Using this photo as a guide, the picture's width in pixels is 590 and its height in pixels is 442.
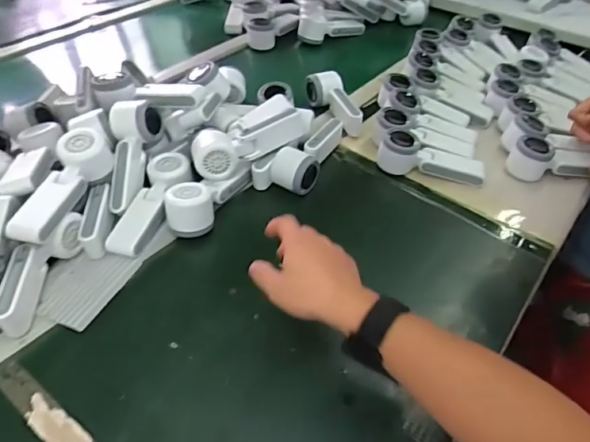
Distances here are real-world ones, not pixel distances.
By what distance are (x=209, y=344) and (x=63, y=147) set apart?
314 mm

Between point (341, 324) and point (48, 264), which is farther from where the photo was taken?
point (48, 264)

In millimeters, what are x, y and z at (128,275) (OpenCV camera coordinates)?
(-202, 66, 583)

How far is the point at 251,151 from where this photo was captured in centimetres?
66.5

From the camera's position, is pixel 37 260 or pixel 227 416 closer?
pixel 227 416

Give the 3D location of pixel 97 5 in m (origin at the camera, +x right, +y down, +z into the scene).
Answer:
(-0.537, -0.588, 1.311)

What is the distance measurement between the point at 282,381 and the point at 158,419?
12.5cm

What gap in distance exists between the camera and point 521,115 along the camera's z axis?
72.3cm

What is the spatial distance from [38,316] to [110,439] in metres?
0.17

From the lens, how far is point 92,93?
721 mm

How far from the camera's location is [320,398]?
47.6 cm

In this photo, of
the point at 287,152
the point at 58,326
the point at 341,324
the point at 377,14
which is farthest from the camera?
the point at 377,14

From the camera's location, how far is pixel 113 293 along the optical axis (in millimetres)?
560

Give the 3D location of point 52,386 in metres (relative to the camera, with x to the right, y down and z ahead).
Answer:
(-0.240, 0.165, 0.480)

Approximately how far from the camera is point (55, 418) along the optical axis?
45.7 centimetres

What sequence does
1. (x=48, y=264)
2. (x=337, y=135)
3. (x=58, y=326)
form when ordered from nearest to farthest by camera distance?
1. (x=58, y=326)
2. (x=48, y=264)
3. (x=337, y=135)

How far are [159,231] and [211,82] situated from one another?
278 millimetres

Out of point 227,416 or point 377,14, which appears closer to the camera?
point 227,416

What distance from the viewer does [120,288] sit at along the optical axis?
567mm

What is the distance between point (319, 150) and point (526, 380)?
463 millimetres

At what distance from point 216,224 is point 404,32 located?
78.7 cm

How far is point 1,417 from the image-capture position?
0.46 meters

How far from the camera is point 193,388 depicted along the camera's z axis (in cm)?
47.7
